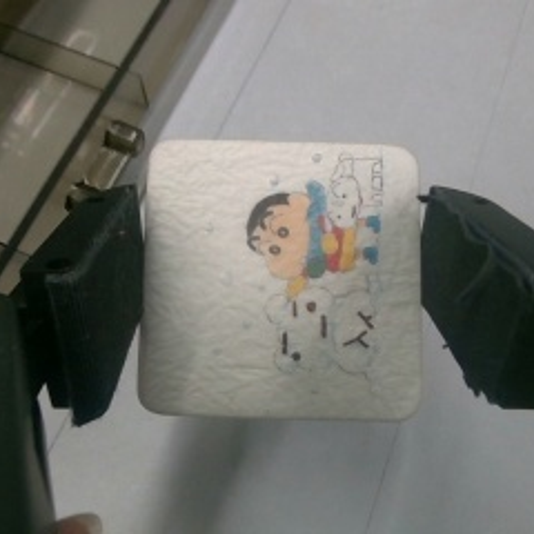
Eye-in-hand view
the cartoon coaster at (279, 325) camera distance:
90 millimeters
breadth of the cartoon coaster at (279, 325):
52 millimeters
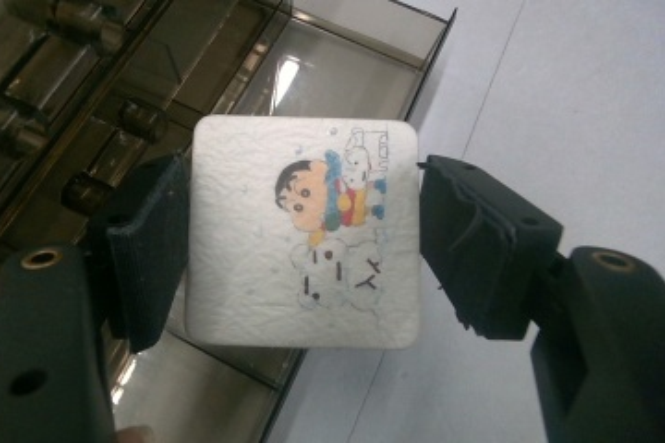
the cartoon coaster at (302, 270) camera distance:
89 millimeters
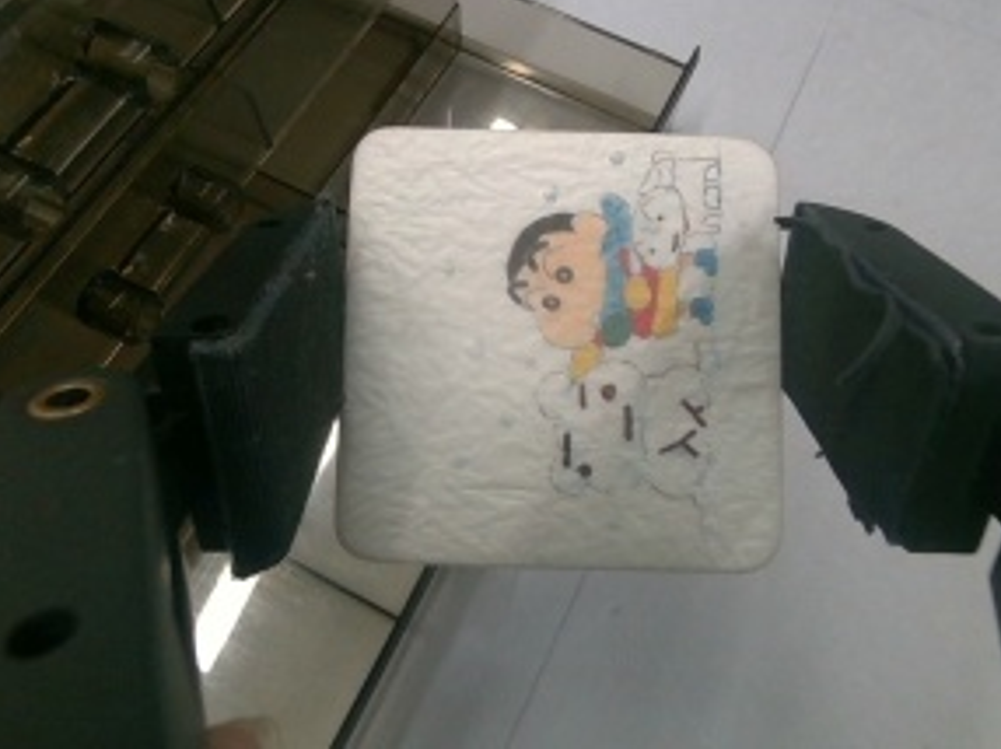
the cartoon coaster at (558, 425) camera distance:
89 millimeters
